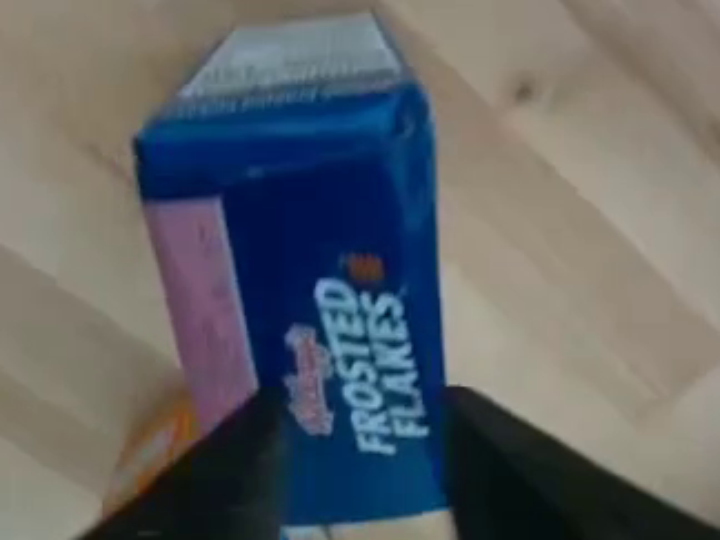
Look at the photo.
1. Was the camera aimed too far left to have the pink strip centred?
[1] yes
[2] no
2
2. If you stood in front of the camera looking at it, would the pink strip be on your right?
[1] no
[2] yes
2
